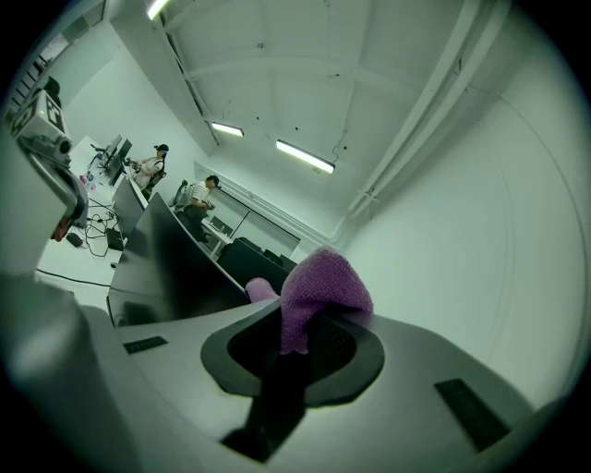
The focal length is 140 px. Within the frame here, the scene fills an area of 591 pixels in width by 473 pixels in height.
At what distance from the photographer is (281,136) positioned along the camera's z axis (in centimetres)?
283.8

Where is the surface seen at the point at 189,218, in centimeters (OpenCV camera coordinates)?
(-114.1, -15.4, 130.3)

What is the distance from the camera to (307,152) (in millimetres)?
2207

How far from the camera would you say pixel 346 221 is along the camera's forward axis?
3249mm

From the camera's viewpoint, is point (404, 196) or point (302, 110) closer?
point (404, 196)

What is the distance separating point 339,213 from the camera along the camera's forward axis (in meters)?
3.512

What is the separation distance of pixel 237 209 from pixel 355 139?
3.626 metres

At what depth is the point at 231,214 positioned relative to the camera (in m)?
4.120

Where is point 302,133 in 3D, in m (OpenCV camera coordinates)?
(0.151, -2.055, 2.540)

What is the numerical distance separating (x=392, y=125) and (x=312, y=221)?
2.597 m

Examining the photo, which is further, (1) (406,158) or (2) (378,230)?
(2) (378,230)

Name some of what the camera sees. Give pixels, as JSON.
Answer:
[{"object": "cloth", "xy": [319, 295]}]

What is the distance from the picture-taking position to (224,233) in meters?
3.833

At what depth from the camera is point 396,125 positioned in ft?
4.569

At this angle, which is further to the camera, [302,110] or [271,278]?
[302,110]

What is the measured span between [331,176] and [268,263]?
119.94 inches

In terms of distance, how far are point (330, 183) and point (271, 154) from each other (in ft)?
5.982

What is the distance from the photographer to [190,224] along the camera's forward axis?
1285 millimetres
